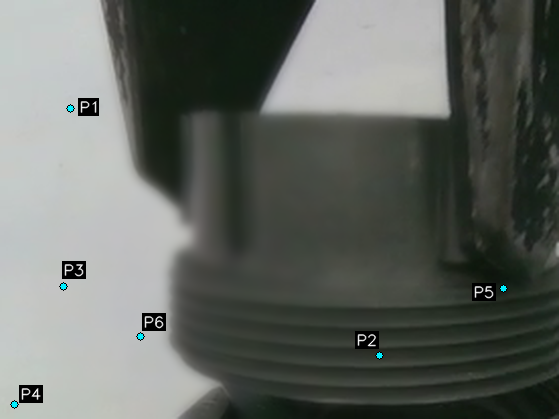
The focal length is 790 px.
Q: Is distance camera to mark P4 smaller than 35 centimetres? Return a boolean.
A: False
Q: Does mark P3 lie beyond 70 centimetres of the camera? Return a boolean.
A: False
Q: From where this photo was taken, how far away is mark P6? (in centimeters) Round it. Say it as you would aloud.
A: Forty-three centimetres.
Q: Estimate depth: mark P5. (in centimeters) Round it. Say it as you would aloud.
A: Ten centimetres.
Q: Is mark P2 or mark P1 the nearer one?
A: Mark P2.
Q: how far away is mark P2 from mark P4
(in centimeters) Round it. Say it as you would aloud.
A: Forty-two centimetres.
